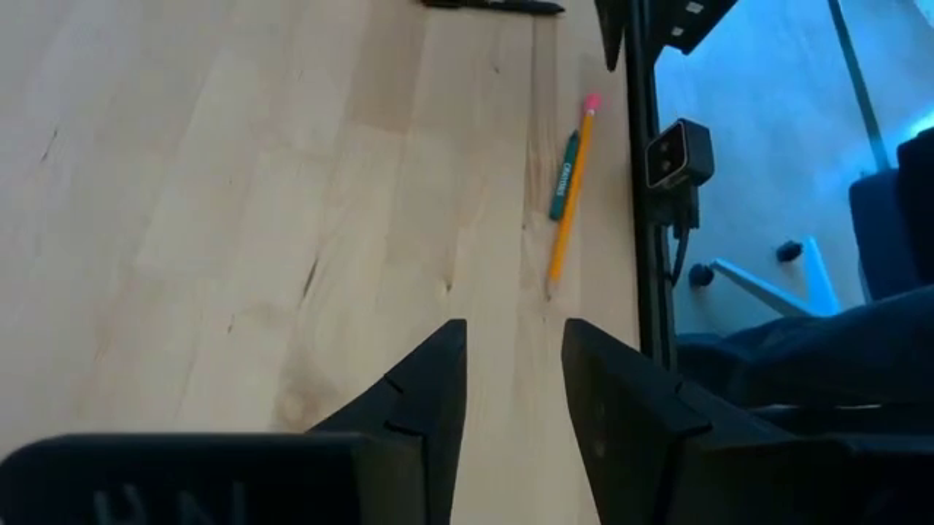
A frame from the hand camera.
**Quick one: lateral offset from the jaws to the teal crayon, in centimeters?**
6.0 cm right.

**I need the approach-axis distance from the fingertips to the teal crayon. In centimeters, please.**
Roughly 27.2 cm.

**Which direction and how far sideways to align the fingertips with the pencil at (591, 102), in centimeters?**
9.4 cm right.

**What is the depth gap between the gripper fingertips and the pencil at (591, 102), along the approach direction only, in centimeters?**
Roughly 34.1 cm.

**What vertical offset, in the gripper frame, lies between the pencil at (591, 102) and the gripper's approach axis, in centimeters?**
5.0 cm up.

